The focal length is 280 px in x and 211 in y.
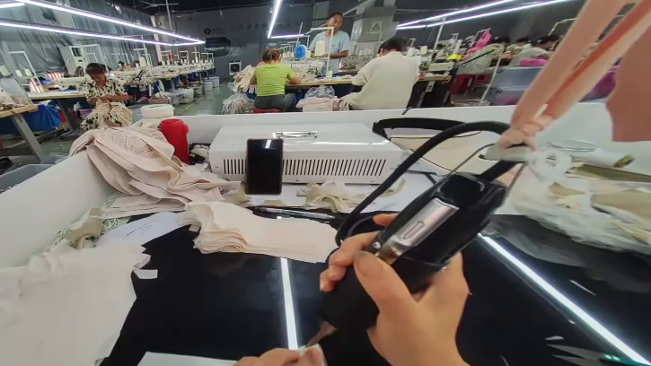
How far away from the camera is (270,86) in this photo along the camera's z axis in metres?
2.81

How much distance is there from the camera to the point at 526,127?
16.5 centimetres

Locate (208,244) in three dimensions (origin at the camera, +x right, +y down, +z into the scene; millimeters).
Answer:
(-154, 114, 358)

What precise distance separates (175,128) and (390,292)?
2.090 feet

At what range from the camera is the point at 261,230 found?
1.314 ft

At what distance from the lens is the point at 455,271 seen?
0.22 metres

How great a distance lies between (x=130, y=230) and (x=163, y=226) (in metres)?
0.06

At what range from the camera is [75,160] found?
411 mm

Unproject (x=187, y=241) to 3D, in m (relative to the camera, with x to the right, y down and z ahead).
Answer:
(-0.227, 0.134, 0.432)

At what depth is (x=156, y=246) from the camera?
0.40 meters

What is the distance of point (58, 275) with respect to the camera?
25.9 cm

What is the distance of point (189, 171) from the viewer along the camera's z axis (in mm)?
542

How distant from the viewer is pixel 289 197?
1.951 feet

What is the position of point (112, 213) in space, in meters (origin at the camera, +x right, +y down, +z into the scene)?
(-0.394, 0.077, 0.431)

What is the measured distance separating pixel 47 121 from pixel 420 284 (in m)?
3.20
